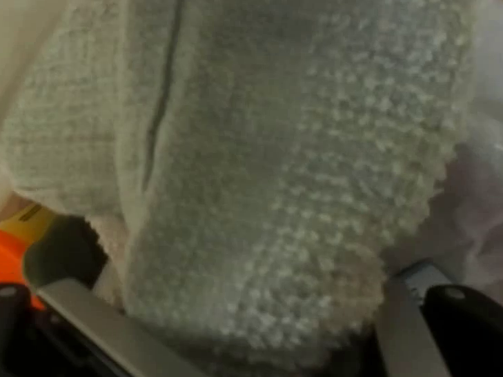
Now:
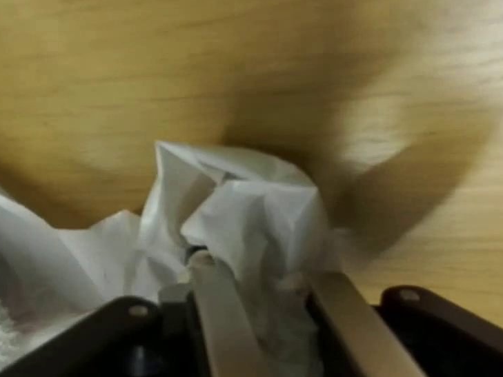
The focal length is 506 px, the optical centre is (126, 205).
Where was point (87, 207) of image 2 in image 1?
out of view
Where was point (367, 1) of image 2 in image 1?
out of view
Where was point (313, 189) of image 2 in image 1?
out of view
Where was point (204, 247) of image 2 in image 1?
moved
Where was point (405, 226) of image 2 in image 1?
out of view
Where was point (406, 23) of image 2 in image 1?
out of view
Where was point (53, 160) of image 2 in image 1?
out of view
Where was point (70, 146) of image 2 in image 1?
out of view
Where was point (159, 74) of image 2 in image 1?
out of view
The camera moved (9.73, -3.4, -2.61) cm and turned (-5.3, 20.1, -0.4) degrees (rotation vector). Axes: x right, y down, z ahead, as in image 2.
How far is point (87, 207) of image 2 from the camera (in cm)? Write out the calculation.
Match in image 1: out of view, so can't triangulate
Estimated depth: about 17.9 cm
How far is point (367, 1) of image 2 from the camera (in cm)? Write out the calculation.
Match in image 1: out of view, so can't triangulate
Estimated depth: about 11.3 cm
